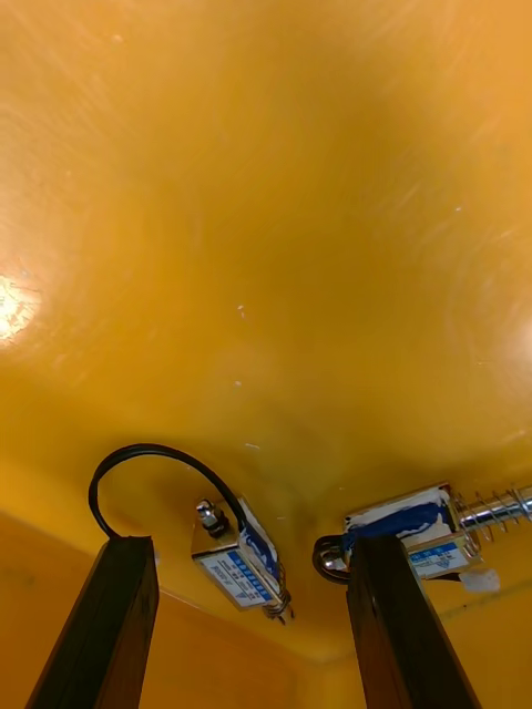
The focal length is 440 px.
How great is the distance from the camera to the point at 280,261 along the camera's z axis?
81 mm

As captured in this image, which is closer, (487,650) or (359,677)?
(487,650)

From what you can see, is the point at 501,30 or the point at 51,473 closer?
the point at 501,30

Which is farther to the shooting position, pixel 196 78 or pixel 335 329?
pixel 335 329

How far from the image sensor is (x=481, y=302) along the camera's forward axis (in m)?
0.08

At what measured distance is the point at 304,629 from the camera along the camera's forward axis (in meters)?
0.16

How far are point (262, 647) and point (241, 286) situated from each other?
0.478 feet

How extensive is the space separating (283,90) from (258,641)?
176 mm

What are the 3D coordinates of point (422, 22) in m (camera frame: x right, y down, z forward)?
(0.024, -0.045, 0.061)

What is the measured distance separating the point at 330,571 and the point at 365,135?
11.4 cm

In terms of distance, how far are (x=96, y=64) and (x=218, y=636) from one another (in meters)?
0.17

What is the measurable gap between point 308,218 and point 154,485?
80mm

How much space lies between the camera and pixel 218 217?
0.252ft

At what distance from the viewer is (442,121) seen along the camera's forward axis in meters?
0.07

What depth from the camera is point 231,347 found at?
0.09m

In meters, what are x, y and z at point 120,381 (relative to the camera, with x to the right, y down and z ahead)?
(-0.030, 0.008, 0.097)

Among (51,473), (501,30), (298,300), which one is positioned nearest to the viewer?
(501,30)

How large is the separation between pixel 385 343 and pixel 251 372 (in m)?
0.03

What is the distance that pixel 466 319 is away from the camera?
86 millimetres

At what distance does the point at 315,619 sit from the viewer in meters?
0.15

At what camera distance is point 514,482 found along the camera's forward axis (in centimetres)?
11.1

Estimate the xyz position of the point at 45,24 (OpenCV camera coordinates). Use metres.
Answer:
(-0.030, -0.046, 0.062)

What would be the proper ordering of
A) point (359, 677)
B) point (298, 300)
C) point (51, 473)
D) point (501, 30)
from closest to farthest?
point (501, 30) < point (298, 300) < point (51, 473) < point (359, 677)
